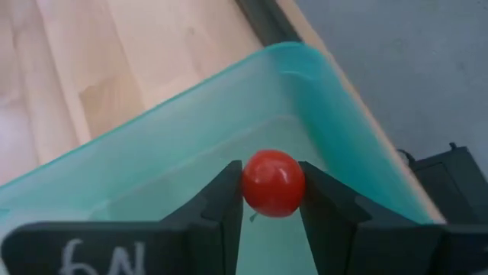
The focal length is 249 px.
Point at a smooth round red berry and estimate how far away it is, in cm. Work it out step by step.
Location: (274, 182)
Opposite edges: (273, 149), (273, 216)
Apparent span = 216 - 149 = 67 px
Actual span ~ 2.5 cm
Depth = focal length * actual span / apparent span = 249 * 2.5 / 67 = 9.3 cm
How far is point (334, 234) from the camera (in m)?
0.07
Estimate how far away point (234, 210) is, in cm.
8.3
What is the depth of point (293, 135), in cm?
16.4
